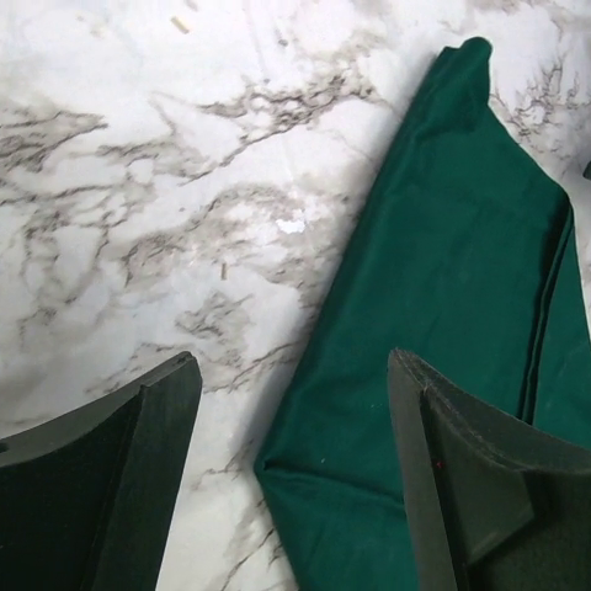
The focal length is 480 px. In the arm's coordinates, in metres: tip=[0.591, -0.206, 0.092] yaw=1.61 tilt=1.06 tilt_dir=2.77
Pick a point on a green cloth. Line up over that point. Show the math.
Green cloth: at (457, 273)
Spot straight below the gripper: (207, 353)
Error right in the picture ~ 0.158 m
Error up in the picture ~ 0.042 m
Picture right, in the arm's axes = (cos(yaw), sin(yaw)) = (cos(1.61), sin(1.61)) = (-0.039, 0.999)
Picture up, in the arm's axes = (-sin(yaw), cos(yaw)) = (-0.999, -0.039)
Move = error right * picture right + error up * picture up = 0.158 * (-0.039, 0.999) + 0.042 * (-0.999, -0.039) = (-0.048, 0.156) m
Goal = tip + move = (0.591, -0.206) + (-0.048, 0.156) = (0.543, -0.050) m
Distance to move = sqrt((-0.048)**2 + 0.156**2) = 0.163 m
Lined up before the move (within 0.02 m)? 0.163 >= 0.02, so no
